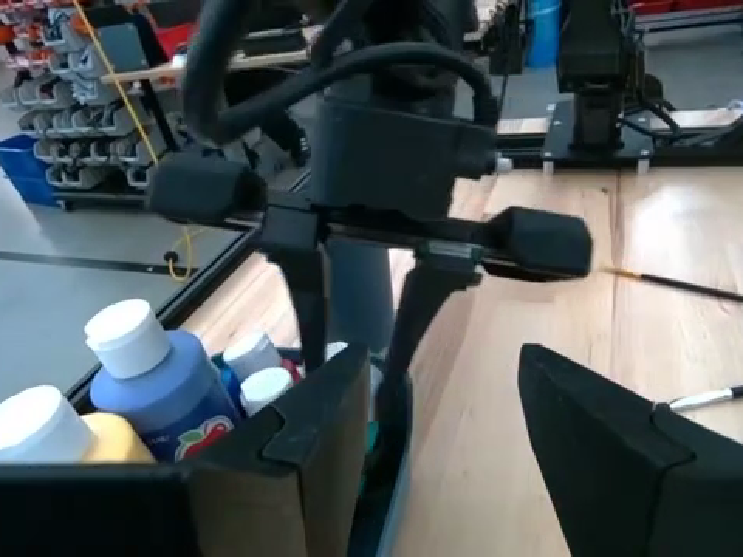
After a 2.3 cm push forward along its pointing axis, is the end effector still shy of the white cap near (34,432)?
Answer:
yes
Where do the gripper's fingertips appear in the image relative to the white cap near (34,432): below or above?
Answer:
above
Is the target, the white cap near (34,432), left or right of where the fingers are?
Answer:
left
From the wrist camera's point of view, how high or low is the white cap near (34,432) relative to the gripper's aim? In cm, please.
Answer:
down: 4.5 cm
